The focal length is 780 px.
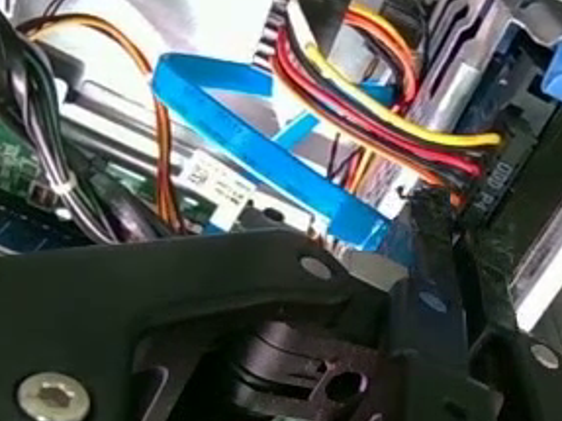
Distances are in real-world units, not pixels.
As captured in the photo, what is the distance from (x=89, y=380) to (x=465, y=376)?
0.047 m

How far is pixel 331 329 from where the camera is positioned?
0.110 metres

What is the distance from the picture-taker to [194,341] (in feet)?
0.311

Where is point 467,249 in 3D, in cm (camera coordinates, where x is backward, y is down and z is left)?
(-14.9, 0.7, -3.6)

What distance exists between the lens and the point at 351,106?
0.161 m

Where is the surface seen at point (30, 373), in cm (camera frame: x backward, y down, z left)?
(-7.3, 1.5, 2.3)

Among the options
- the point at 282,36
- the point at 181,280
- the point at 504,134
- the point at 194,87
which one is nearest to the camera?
the point at 181,280

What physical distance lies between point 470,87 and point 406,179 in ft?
0.079

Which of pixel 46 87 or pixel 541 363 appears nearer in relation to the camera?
pixel 541 363

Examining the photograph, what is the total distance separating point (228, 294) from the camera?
98 mm

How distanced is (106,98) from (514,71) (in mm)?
206

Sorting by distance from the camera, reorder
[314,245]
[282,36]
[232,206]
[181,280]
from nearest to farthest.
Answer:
[181,280] < [314,245] < [282,36] < [232,206]

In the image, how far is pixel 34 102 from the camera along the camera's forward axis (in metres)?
0.244

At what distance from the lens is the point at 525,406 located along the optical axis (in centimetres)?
10.5

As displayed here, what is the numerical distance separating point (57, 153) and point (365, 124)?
4.78 inches

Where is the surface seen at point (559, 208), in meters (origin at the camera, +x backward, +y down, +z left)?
(-0.162, -0.001, -0.059)

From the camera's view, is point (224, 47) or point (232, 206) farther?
point (224, 47)

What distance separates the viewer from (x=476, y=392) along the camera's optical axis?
0.094m

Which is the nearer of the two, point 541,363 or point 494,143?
point 541,363

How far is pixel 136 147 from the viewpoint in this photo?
330 mm

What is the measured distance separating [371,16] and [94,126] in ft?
0.537

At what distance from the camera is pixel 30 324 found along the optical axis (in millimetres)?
80

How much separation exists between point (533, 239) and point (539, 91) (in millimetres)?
32
